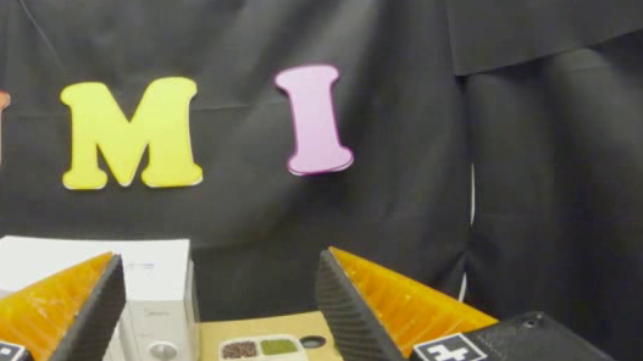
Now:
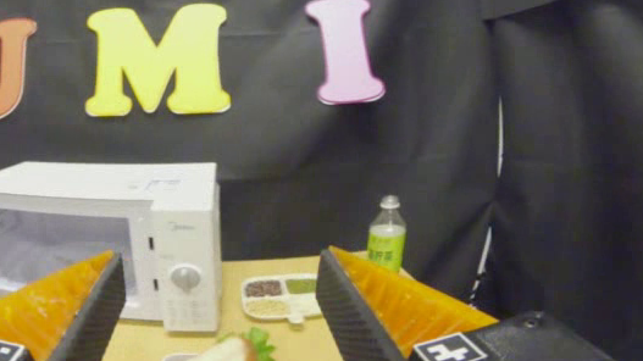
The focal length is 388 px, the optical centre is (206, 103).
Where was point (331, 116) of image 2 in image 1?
[301, 185]
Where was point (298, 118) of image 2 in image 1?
[269, 188]
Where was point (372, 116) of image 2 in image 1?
[343, 182]
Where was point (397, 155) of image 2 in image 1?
[368, 216]
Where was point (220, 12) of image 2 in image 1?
[190, 86]
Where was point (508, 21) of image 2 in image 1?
[481, 75]
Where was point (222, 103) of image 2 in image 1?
[195, 176]
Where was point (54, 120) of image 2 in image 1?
[32, 192]
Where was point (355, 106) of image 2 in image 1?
[325, 175]
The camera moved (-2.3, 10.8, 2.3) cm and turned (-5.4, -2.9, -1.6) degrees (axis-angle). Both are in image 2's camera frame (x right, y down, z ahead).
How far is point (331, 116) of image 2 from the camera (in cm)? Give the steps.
Same point in image 1: (301, 185)
Lens distortion: too large to triangulate
Depth by eye ≈ 87.2 cm
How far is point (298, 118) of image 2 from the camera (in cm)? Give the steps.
Same point in image 1: (269, 188)
Lens distortion: too large to triangulate
Depth by eye ≈ 88.0 cm
